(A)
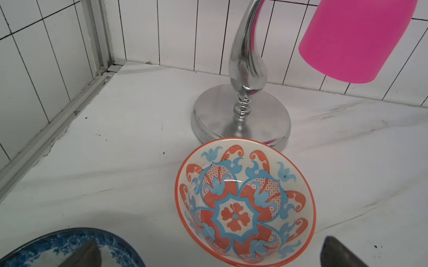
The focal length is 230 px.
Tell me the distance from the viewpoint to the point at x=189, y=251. around 21.4cm
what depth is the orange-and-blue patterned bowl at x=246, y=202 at around 24.7cm
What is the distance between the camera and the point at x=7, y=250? around 19.6cm
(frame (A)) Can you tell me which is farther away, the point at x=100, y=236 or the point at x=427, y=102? the point at x=427, y=102
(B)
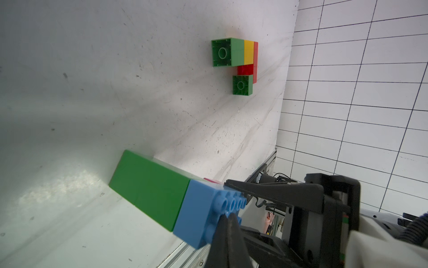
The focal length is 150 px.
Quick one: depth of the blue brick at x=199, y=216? around 8.7cm
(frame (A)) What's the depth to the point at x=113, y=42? around 45.9cm
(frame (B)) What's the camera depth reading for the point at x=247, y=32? around 28.6cm
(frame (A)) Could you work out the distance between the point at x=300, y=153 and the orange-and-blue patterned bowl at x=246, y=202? around 11.9cm
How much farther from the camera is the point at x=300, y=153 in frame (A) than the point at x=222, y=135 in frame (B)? 4.4cm
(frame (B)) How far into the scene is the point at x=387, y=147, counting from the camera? around 55.0cm
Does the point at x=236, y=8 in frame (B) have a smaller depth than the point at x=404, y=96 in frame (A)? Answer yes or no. yes
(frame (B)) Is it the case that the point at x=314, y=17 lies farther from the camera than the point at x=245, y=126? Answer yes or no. yes
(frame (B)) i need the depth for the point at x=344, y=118 around 60.9cm
